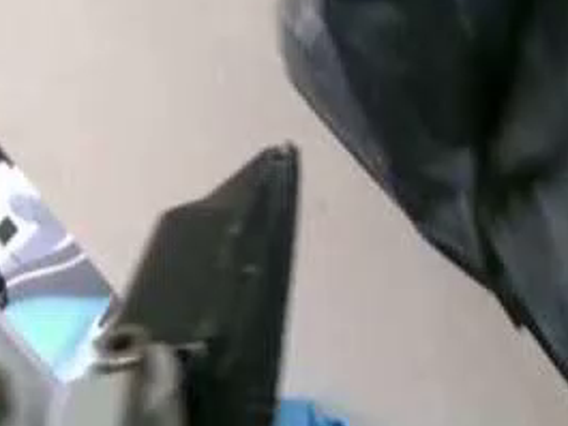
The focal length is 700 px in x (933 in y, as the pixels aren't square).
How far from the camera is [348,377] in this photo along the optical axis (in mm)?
600

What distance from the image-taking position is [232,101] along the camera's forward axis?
50.7 cm

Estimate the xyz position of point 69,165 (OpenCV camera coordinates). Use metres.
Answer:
(-0.185, -0.031, 0.640)

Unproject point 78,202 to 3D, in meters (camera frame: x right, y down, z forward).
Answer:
(-0.184, -0.007, 0.662)

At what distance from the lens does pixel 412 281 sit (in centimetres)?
50.6

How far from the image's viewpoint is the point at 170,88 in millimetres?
532

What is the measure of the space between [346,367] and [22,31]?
0.33 m

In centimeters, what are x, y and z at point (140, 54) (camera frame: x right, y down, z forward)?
(-10.4, -8.8, 53.1)

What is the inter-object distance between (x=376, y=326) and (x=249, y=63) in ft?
0.61

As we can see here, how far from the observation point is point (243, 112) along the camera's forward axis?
1.666 feet

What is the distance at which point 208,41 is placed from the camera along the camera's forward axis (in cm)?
49.1

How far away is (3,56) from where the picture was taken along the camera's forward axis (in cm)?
60.7

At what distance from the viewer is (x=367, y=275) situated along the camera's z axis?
1.725 ft

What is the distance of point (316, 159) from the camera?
0.49 meters
